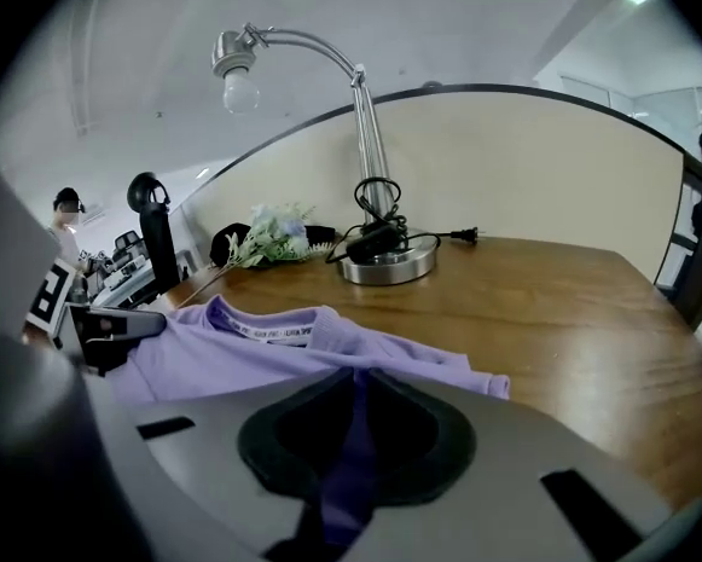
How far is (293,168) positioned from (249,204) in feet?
0.712

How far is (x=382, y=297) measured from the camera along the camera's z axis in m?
0.196

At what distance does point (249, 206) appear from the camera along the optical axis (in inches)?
19.98

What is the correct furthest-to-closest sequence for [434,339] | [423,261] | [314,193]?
[314,193] > [423,261] > [434,339]

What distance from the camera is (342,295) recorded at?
0.215 m

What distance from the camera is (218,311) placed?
179mm

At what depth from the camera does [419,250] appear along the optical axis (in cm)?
21.5

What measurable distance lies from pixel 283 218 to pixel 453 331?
0.307 m

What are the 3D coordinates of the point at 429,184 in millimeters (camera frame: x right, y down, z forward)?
(136, -170, 281)

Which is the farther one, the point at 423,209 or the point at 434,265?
the point at 423,209

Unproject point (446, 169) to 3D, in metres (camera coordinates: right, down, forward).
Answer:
(0.158, -0.188, 0.255)

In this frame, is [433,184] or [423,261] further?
[433,184]

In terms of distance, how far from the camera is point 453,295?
174 millimetres

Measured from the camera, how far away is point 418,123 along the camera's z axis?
23.5 cm

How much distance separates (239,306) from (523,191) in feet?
1.568

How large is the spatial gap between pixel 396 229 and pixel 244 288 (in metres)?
0.256

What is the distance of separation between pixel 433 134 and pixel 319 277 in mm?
297

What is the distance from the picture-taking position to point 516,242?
9.49 inches

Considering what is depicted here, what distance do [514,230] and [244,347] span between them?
41.7 cm

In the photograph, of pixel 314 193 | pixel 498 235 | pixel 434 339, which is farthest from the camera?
pixel 314 193

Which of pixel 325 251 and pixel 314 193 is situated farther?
pixel 314 193

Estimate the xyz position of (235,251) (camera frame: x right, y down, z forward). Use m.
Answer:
(-0.230, -0.057, 0.329)

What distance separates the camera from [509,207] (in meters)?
0.233
